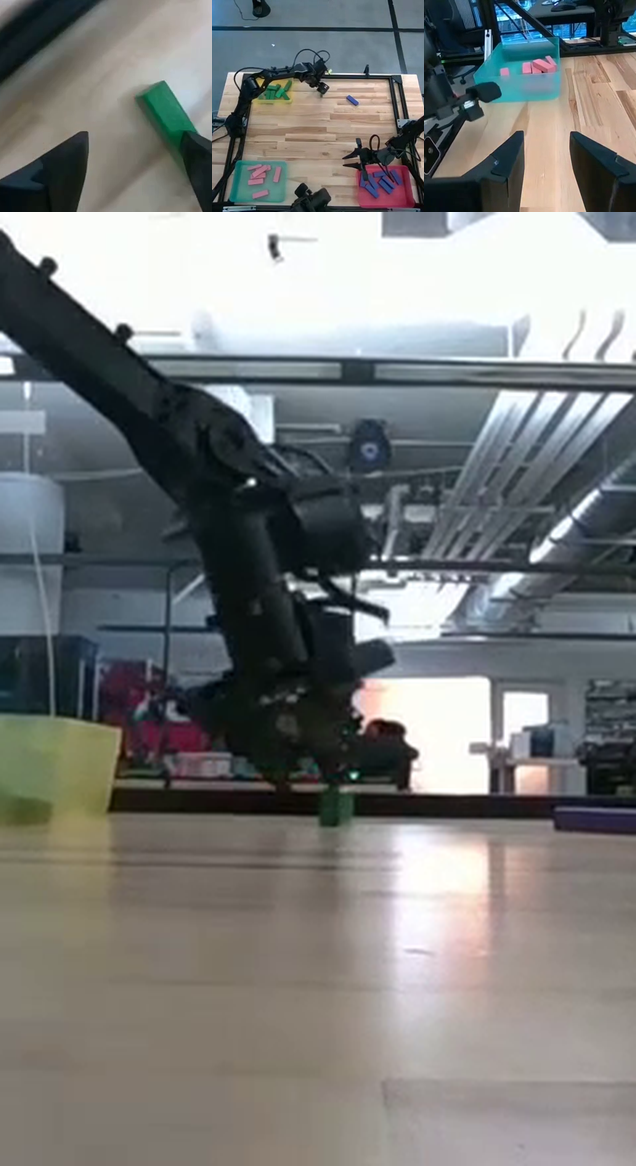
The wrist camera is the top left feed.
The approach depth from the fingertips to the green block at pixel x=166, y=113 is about 0.5in.
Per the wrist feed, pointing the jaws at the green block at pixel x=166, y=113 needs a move up.
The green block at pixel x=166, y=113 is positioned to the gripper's right.
